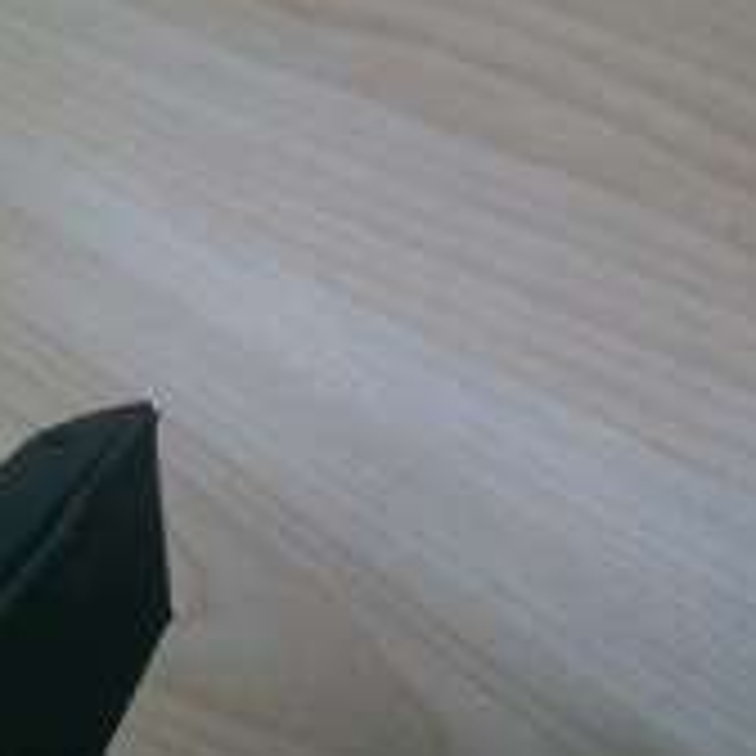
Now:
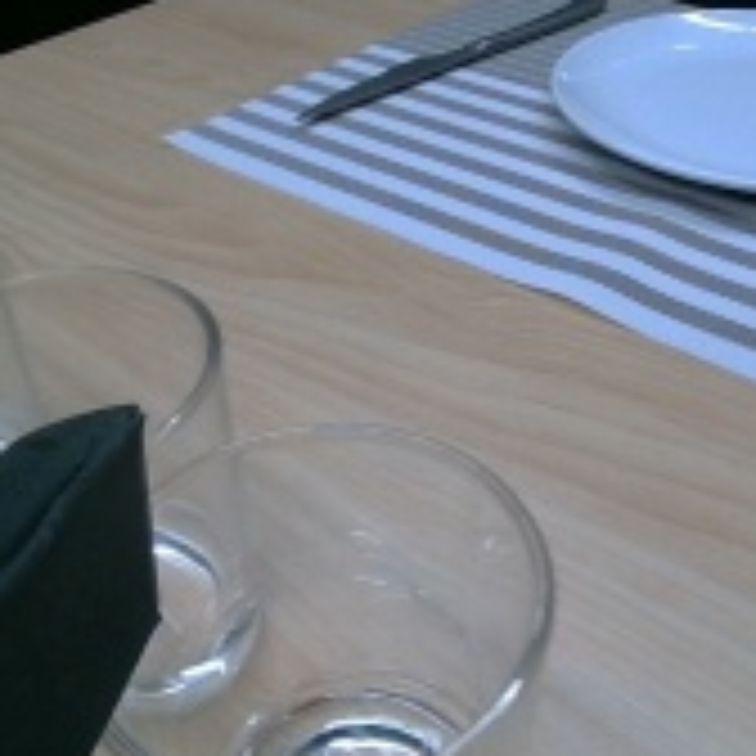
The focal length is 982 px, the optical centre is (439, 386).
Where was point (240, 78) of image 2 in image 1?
out of view
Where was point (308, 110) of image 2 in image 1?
out of view
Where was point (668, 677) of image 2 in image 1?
[47, 113]
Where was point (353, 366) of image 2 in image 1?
out of view
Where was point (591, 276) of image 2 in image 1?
out of view
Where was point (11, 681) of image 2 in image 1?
on the gripper
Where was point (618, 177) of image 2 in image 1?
out of view
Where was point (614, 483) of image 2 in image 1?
out of view
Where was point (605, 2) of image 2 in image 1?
out of view
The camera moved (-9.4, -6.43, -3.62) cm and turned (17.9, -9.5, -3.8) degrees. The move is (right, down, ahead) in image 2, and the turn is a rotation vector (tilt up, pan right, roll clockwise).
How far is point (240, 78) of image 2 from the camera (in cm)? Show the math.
Same point in image 1: out of view, so can't triangulate
Depth by eye ≈ 52.0 cm
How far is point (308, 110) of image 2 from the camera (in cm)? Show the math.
Same point in image 1: out of view, so can't triangulate
Depth by eye ≈ 47.4 cm
